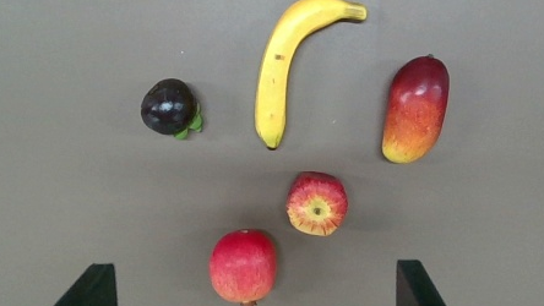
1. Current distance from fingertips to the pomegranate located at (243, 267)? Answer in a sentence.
The straight-line distance between the gripper tips and the pomegranate located at (243, 267) is 36.7 cm.
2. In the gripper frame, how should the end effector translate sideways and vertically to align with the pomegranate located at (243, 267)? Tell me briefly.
Shift 4.0 cm left and 15.4 cm down.
